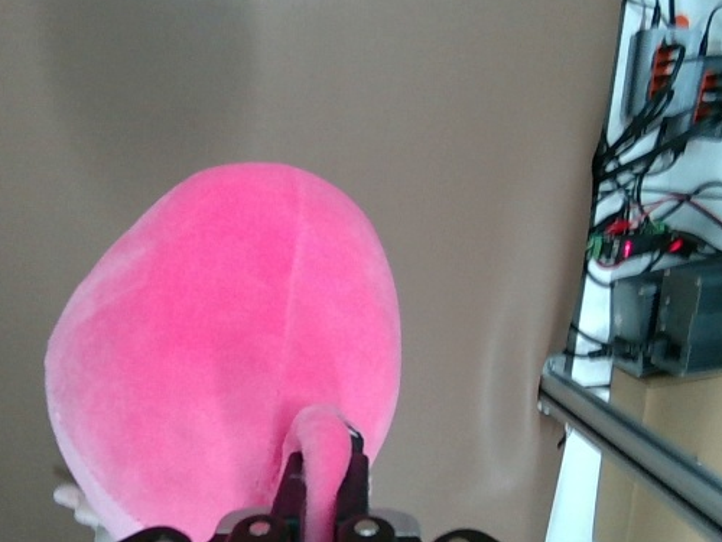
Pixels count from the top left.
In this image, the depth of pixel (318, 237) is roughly 205 mm.
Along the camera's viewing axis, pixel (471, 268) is 668 mm out.
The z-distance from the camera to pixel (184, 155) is 555 mm.
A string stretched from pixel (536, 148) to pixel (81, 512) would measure 646 mm.
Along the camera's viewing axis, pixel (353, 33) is 571 mm out.
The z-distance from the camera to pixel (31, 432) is 576 mm.
